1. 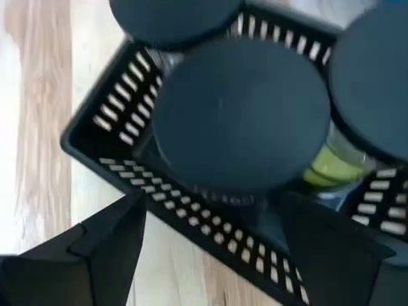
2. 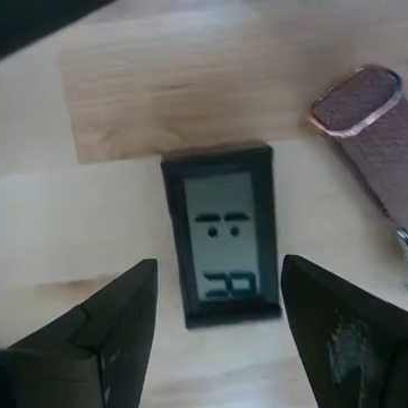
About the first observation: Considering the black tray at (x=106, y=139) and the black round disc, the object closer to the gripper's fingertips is the black round disc.
